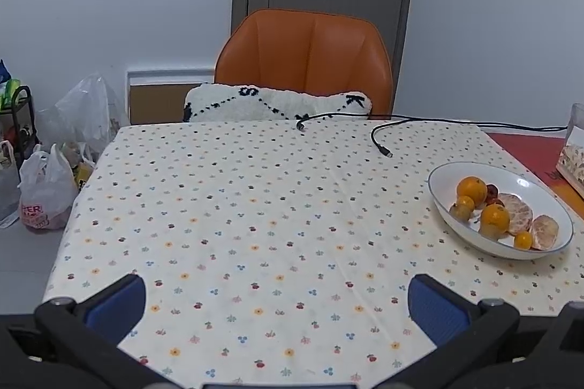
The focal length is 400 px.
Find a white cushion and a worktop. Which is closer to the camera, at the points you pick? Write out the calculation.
White cushion: at (278, 104), depth: about 100.4 cm
Worktop: at (229, 211), depth: about 46.3 cm
Compare the depths: 46.3 < 100.4
Closer to the camera: worktop
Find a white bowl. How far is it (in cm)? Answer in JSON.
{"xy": [444, 178], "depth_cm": 50.8}
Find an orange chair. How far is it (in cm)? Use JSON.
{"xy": [304, 50], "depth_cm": 108.1}
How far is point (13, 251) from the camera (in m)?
1.39
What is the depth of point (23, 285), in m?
1.25
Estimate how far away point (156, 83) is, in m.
1.72
